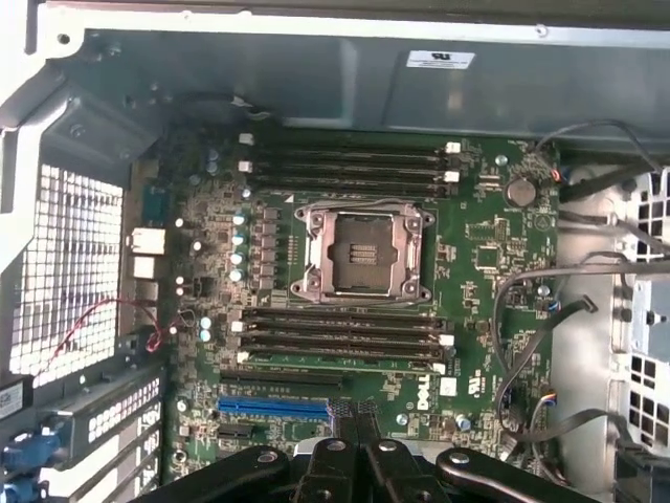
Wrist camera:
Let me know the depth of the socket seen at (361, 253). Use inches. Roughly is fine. 12 inches
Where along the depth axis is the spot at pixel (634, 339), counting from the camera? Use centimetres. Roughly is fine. 23 centimetres
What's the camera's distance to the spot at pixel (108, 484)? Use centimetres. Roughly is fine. 24 centimetres
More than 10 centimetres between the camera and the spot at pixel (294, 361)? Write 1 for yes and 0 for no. 1
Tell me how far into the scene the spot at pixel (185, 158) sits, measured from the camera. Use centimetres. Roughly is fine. 31 centimetres
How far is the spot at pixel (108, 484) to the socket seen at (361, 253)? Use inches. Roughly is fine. 9 inches
